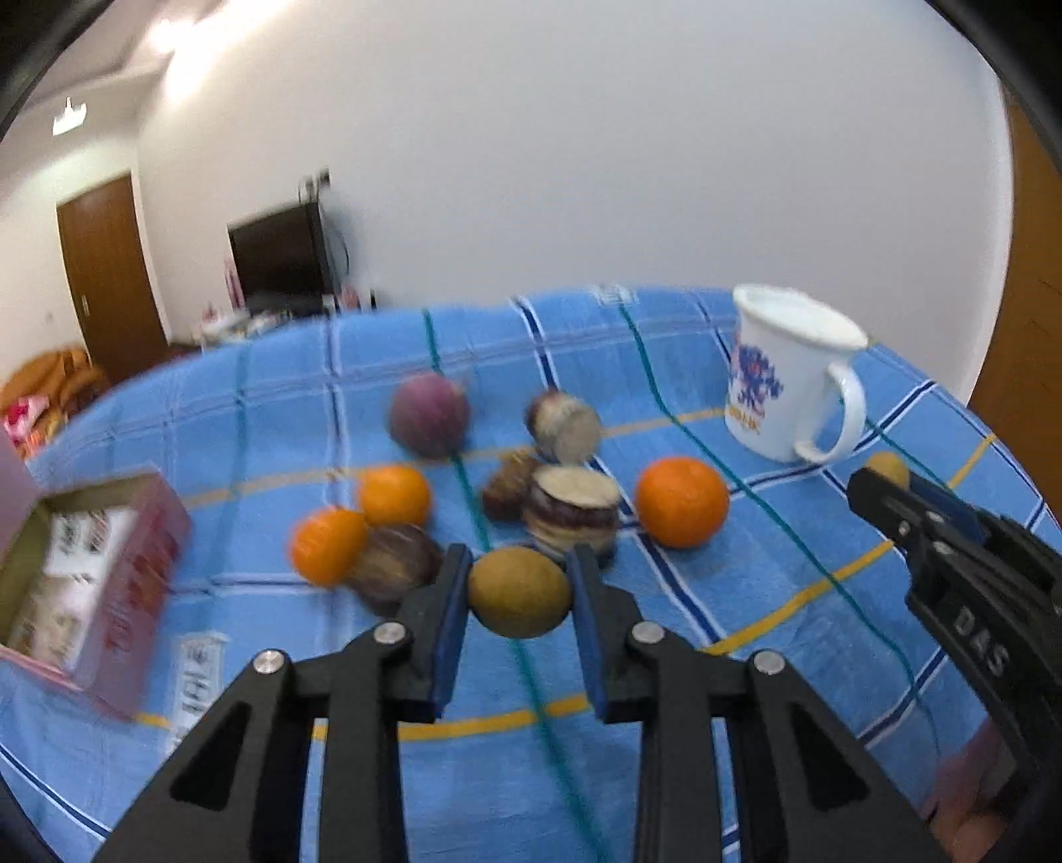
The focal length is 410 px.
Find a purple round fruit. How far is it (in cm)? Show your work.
Location: (429, 409)
Edge pixels: (419, 454), (440, 374)
Size in the image = √((440 − 419)² + (454 − 374)²) = 83 px
Real size ≈ 4.9 cm
Depth = focal length × real size / size in the image = 410 × 4.9 / 83 = 24.2 cm
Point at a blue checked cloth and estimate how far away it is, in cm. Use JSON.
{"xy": [263, 433], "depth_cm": 25.3}
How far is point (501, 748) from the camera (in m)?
0.118
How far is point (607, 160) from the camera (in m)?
0.896
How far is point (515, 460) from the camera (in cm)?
21.0
